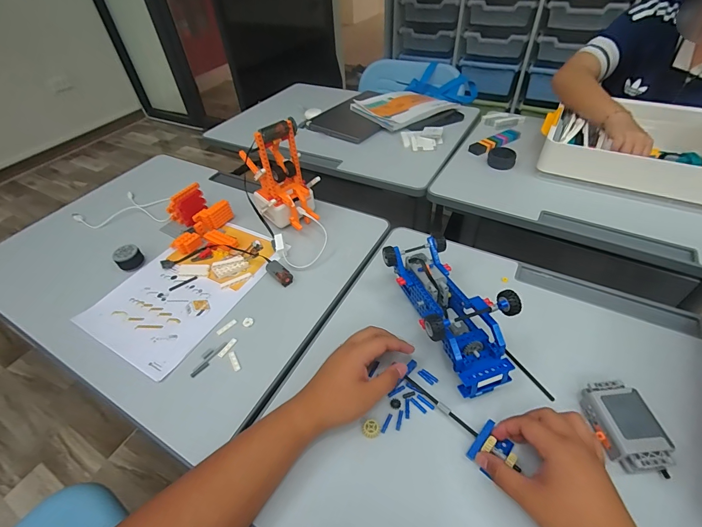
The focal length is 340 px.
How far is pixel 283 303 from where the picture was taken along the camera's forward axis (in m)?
0.542

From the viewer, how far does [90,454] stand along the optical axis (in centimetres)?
100.2

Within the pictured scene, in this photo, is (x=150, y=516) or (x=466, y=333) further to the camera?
(x=466, y=333)

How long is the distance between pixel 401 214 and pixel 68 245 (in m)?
0.851

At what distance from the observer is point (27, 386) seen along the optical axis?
1.215 metres

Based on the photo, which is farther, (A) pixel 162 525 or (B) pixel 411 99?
(B) pixel 411 99

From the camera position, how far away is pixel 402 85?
1.279m

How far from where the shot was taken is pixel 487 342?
1.354 ft

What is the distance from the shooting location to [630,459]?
1.140 feet

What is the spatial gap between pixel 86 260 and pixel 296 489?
0.742 meters

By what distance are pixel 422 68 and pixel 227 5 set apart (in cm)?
113.2

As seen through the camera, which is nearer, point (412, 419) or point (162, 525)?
point (162, 525)

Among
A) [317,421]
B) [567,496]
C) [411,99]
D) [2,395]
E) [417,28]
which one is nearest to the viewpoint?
[567,496]

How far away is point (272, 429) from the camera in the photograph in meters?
0.351

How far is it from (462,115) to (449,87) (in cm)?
29.0

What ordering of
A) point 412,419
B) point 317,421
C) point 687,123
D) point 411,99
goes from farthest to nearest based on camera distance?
point 411,99 → point 687,123 → point 412,419 → point 317,421

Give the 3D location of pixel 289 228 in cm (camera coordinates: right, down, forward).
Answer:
(-11.9, -6.6, 65.8)

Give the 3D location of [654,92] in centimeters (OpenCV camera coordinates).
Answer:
(75.0, -42.3, 84.5)

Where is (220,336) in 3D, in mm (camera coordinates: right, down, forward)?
(-192, 107, 506)

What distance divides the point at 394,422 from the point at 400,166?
618mm

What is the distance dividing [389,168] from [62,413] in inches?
51.03

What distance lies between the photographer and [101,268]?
825mm

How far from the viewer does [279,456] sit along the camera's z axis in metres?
0.349
